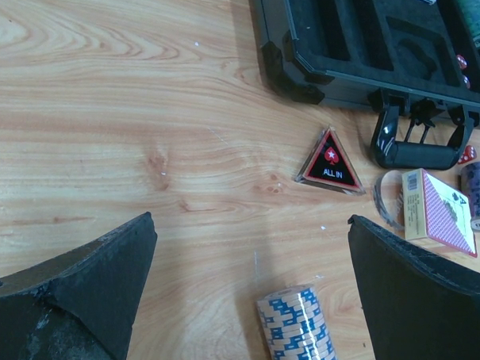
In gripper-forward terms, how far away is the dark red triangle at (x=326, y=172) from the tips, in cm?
11.1 centimetres

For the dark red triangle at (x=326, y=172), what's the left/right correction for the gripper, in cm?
6.3 centimetres right

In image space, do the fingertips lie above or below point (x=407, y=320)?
Above

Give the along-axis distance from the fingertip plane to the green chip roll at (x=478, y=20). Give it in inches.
13.1 inches

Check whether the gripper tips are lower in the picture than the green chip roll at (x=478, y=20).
Yes

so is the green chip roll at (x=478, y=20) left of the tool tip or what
No

